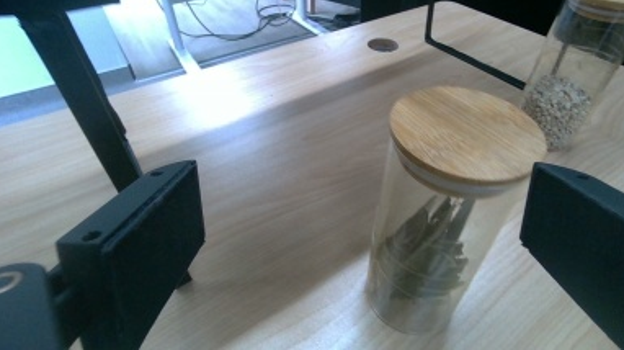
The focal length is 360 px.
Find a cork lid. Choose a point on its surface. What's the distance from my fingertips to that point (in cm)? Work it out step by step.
Where the fingertips would meet: pixel (361, 177), depth: about 11.4 cm
Cork lid: pixel (468, 138), depth: about 15.0 cm
Forward = object depth - fingertip depth = 15.0 - 11.4 = 3.6 cm
Right of the fingertips: about 4.8 cm
Down from the fingertips: about -1.4 cm
Straight-line distance = sqrt(forward^2 + right^2 + down^2) = sqrt(3.6^2 + 4.8^2 + (-1.4)^2) = 6.2 cm
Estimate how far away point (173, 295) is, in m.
0.255
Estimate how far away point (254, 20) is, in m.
2.178
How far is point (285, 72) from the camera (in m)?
0.493
